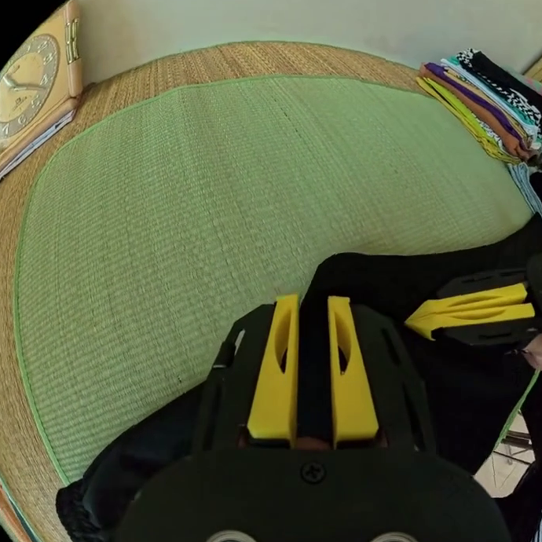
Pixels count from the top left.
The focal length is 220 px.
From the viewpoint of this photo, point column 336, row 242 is 24.4 cm away.
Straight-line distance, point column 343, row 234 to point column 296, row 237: 5.6 cm.
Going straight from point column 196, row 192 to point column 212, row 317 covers 15.0 cm.
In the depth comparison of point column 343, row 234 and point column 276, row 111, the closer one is point column 343, row 234.
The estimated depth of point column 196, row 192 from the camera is 25.6 cm.
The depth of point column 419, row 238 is 25.4 cm.
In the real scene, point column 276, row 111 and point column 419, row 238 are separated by 30.0 cm, point to point.
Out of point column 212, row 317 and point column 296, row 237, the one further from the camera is point column 296, row 237.
